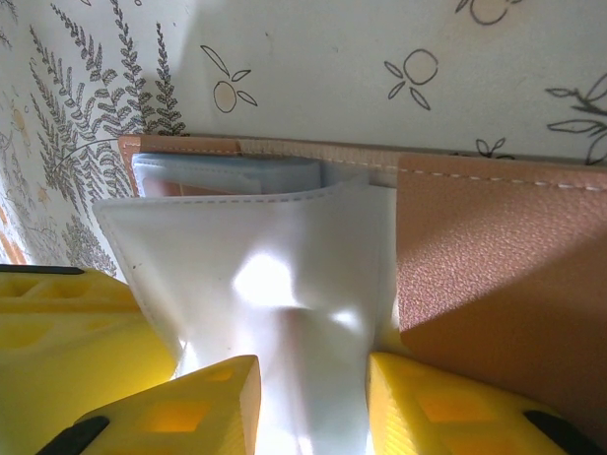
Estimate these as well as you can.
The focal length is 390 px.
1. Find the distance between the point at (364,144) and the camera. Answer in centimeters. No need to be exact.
8 cm
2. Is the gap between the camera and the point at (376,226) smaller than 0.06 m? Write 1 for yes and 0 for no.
0
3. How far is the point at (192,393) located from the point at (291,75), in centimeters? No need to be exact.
7 cm
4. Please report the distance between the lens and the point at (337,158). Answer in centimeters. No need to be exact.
8 cm
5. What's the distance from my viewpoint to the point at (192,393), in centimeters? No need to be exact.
7 cm
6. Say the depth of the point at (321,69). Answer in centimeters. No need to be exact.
8 cm
